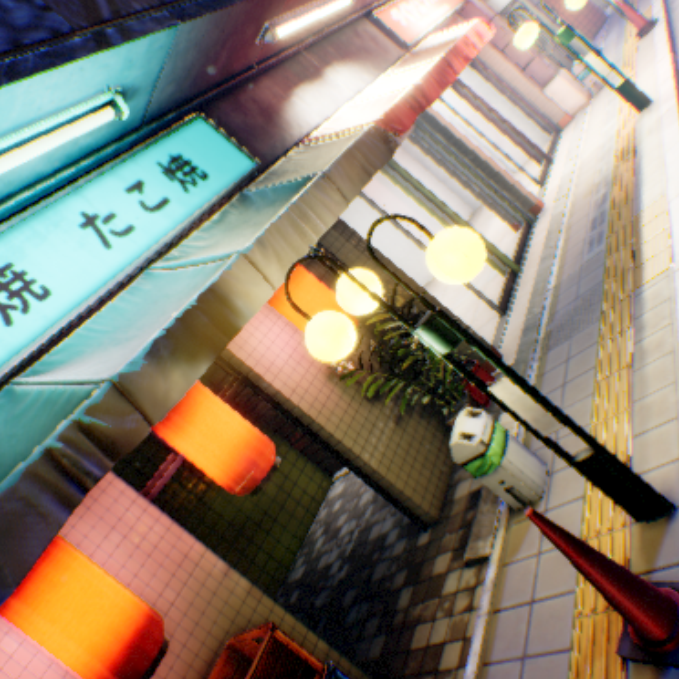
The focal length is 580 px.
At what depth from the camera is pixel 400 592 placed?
508 cm

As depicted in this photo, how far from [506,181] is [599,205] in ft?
6.59

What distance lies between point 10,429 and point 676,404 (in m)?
3.92

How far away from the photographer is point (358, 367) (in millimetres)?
5849

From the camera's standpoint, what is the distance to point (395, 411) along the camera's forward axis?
581 cm

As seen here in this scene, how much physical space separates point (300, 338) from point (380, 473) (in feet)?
4.76

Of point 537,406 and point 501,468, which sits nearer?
point 537,406

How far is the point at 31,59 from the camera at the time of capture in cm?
313

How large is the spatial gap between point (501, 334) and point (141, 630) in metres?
5.37

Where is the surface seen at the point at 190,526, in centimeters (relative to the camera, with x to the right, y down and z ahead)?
(-189, 235, 733)

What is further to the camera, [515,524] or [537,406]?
[515,524]

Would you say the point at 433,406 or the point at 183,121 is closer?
the point at 183,121

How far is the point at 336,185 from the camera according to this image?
466cm

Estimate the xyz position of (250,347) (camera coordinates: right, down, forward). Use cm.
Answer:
(-81, 7, 523)

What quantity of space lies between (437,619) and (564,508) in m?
1.26

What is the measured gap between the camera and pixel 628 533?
136 inches

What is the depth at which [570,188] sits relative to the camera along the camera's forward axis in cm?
910

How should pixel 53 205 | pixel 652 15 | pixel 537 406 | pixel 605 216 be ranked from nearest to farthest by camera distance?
pixel 537 406, pixel 53 205, pixel 605 216, pixel 652 15

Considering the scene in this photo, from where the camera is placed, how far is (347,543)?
677 centimetres

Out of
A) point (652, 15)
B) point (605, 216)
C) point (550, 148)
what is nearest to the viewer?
point (605, 216)

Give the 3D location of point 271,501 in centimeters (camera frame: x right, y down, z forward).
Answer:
(-97, 223, 814)

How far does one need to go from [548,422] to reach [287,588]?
5181mm

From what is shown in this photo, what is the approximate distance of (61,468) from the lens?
8.00 feet
